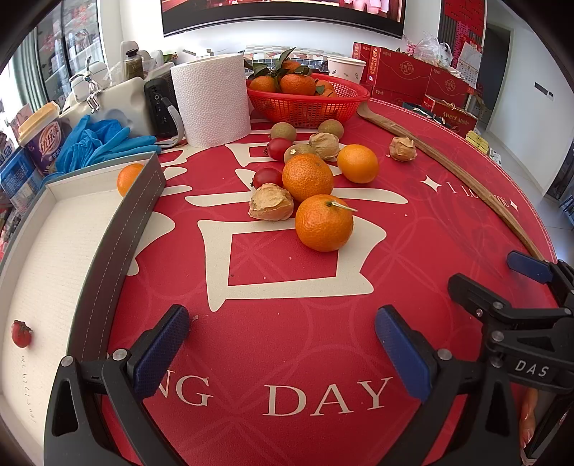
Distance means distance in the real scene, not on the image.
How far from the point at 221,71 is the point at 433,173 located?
0.810 ft

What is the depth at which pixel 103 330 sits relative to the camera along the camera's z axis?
0.090 meters

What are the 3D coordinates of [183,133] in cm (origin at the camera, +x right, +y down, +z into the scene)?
(-11.2, -12.7, 21.1)

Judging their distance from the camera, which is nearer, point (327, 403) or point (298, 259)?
point (327, 403)

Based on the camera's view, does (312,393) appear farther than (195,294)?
No

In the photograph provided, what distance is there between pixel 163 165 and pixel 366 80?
146.2 centimetres

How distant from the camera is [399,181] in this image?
0.183 metres

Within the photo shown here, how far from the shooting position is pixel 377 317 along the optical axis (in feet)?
0.341

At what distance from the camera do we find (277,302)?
0.384 feet

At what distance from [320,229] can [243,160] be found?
122 millimetres

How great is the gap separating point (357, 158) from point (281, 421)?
0.588 feet

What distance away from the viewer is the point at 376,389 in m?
0.087

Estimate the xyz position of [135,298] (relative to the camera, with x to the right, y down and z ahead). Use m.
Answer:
(-0.092, 0.034, 0.114)

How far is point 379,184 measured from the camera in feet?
0.585

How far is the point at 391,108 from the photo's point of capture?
1.085 feet

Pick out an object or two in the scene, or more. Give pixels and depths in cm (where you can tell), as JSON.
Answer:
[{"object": "small red fruit", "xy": [20, 333]}, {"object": "box", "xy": [118, 229], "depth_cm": 11.2}]

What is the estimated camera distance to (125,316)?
0.107 m

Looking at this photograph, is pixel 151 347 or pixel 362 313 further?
pixel 362 313
